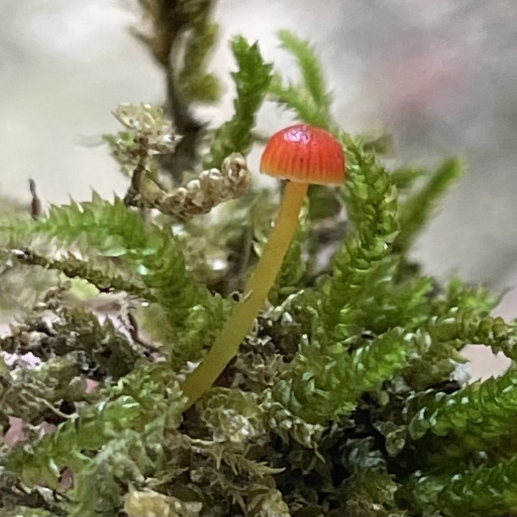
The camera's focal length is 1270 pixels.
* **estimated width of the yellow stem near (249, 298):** 0.1 centimeters
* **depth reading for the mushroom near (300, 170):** 5.7 centimeters
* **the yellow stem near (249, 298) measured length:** 1.2 centimeters
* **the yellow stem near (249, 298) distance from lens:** 6.2 centimeters
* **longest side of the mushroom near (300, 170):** 1.5 centimeters
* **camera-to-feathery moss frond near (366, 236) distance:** 6.0 centimeters
